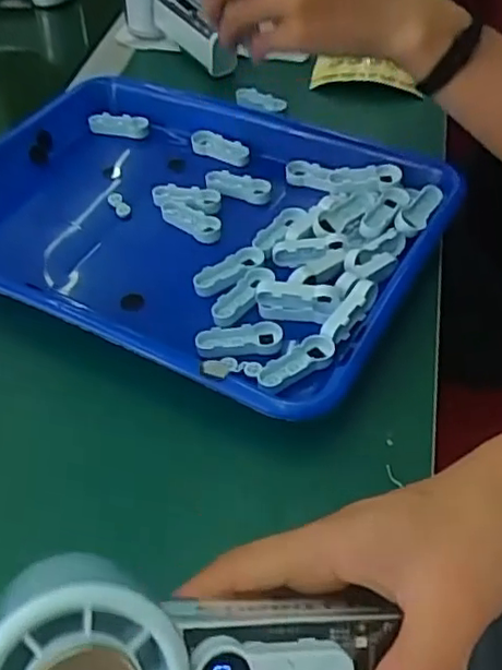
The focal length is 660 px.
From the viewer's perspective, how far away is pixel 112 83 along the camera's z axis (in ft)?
1.780

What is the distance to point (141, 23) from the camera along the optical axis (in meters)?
0.623

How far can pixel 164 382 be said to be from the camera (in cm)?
38.0

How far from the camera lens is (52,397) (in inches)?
14.98

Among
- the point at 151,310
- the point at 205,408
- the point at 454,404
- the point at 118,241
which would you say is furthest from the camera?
the point at 454,404

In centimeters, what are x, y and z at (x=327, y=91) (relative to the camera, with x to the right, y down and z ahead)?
(6.4, -20.4, 58.2)

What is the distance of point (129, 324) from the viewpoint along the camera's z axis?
403 mm

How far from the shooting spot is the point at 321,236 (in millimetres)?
434

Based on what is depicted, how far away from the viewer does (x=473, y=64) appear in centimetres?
41.8

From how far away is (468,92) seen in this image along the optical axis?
1.398 feet

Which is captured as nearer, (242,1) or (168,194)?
(242,1)

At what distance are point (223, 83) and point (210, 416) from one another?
338 mm

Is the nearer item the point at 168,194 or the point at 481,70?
the point at 481,70

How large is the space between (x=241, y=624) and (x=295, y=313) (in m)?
0.229

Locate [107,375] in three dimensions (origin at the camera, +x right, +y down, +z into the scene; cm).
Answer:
(-8.6, 2.5, 39.3)

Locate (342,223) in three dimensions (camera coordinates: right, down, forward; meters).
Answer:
(0.059, -0.072, 0.445)

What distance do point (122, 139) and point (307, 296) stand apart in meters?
0.230

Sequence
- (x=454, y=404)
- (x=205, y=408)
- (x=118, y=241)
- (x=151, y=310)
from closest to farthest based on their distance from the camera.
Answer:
(x=205, y=408) < (x=151, y=310) < (x=118, y=241) < (x=454, y=404)

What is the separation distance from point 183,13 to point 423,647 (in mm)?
544

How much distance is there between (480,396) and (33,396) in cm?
52.4

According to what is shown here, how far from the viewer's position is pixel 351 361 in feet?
1.160

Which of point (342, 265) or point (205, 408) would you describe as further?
point (342, 265)

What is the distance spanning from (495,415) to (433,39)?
454mm
